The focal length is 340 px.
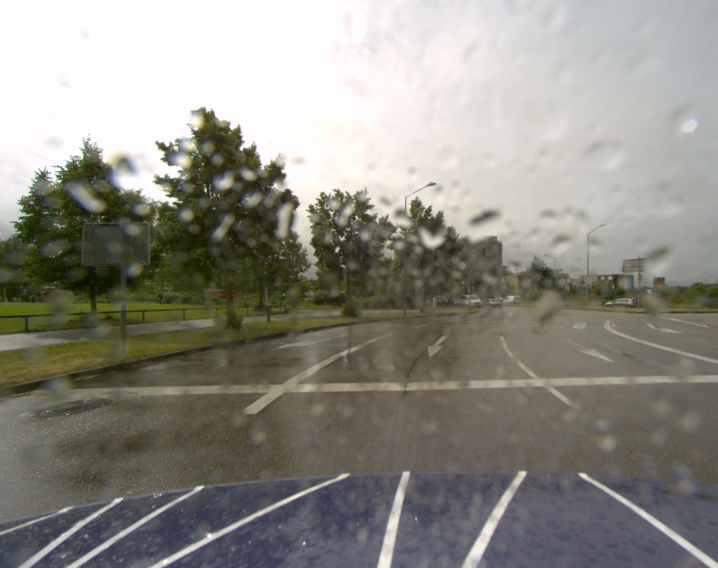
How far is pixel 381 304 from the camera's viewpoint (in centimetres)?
4240

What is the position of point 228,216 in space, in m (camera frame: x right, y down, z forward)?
(-5.61, -2.99, 16.48)

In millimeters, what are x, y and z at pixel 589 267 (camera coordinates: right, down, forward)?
(29390, -2105, 40014)

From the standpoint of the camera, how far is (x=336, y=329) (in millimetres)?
18224

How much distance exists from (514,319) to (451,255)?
929 cm

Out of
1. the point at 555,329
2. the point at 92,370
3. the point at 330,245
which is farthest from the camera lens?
the point at 330,245

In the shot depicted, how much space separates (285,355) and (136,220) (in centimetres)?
1435

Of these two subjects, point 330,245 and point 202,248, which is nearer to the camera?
point 202,248

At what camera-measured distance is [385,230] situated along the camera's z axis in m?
22.3

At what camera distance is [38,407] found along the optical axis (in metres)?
6.06

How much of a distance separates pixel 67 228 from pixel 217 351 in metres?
14.7

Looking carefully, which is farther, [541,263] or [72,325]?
[541,263]

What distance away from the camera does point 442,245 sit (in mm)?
30216

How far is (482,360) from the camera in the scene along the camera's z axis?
8.52 metres

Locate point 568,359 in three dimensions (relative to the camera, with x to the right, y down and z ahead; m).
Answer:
(5.52, 1.97, 8.26)

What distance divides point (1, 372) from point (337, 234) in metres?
18.7

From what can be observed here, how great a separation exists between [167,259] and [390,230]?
1233 centimetres

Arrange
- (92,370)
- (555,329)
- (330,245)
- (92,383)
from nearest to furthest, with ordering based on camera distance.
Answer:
(92,383) → (92,370) → (555,329) → (330,245)

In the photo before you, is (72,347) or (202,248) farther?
(202,248)

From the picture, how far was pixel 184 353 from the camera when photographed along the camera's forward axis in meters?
10.3

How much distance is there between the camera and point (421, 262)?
31.5 metres

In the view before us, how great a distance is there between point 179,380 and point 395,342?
22.6 ft

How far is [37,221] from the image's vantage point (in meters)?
17.4
